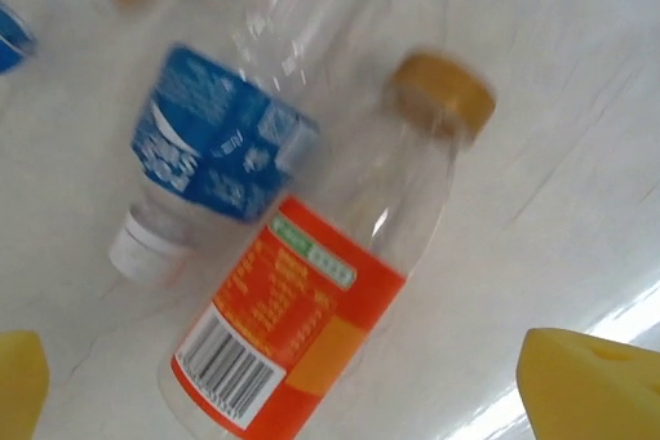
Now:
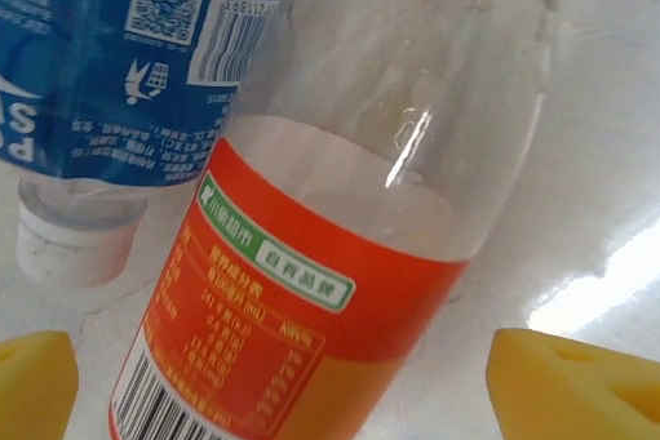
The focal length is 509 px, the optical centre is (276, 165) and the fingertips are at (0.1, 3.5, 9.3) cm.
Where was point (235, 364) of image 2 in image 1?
[283, 316]
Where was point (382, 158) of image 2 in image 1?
[373, 218]
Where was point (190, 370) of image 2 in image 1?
[253, 321]
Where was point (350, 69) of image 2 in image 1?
[361, 174]
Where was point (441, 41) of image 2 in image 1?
[402, 169]
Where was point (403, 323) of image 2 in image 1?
[373, 304]
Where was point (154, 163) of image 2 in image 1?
[243, 206]
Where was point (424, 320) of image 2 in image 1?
[381, 309]
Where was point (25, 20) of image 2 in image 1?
[206, 116]
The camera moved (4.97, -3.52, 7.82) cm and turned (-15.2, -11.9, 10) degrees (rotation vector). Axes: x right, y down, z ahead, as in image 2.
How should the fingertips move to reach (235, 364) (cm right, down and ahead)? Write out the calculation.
Same point in image 1: (283, 316)
Lens distortion: small
With the camera's turn undone = (283, 316) rotated by (15.2, 11.9, -10) degrees = (403, 167)
Shift in y = 167 - 364 = -197 px
Pixels from centre = 167 - 165 = 2 px
Depth = (focal length × move down - pixels from centre × move ahead) / shift = (509 × (-3.52) - 2 × 7.82) / (-197) = (-1791.68 - 15.64) / (-197) = -1807.32 / (-197) = 9.2 cm
Right of the camera = (x - centre x) × depth / focal length = (235 - 276) × 9.2 / 509 = -0.7 cm
Down from the camera = (y - centre y) × depth / focal length = (364 - 165) × 9.2 / 509 = 3.6 cm
From the fingertips = (right, down, depth) - fingertips = (-0.7, 3.6, 9.2) - (0.1, 3.5, 9.3) = (-0.8, 0.1, -0.1) cm
Is that point where the fingertips would close? yes
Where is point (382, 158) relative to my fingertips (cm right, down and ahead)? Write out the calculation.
Same point in image 1: (373, 218)
Lens distortion: small
With the camera's turn undone = (373, 218) rotated by (15.2, 11.9, -10) degrees = (487, 52)
Shift in y = 52 - 158 = -106 px
Pixels from centre = 52 - 165 = -113 px
Depth = (focal length × move down - pixels from centre × move ahead) / shift = (509 × (-3.52) - (-113) × 7.82) / (-106) = (-1791.68 - (-883.66)) / (-106) = -908.02 / (-106) = 8.6 cm
Right of the camera = (x - centre x) × depth / focal length = (382 - 276) × 8.6 / 509 = 1.8 cm
Down from the camera = (y - centre y) × depth / focal length = (158 - 165) × 8.6 / 509 = -0.1 cm
From the fingertips = (right, down, depth) - fingertips = (1.8, -0.1, 8.6) - (0.1, 3.5, 9.3) = (1.7, -3.6, -0.7) cm
Is that point where the fingertips would close? no
